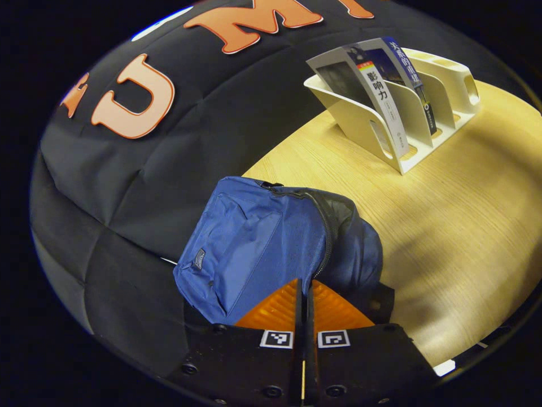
**Do you think the surface at (416, 259) or the surface at (213, 269) is closer to the camera?**
The surface at (416, 259).

**Estimate the camera's range to the surface at (364, 133). Don't use digits.**
Twenty-seven centimetres.

**How far back from the lens is the surface at (299, 302)? Don't use digits.**
Ten centimetres.

**Depth reading at the surface at (372, 199)? Don't use digits.**
Twenty-seven centimetres.

**More than 20 centimetres between the camera and the surface at (231, 237)? Write 1 for yes and 0 for no.**
1

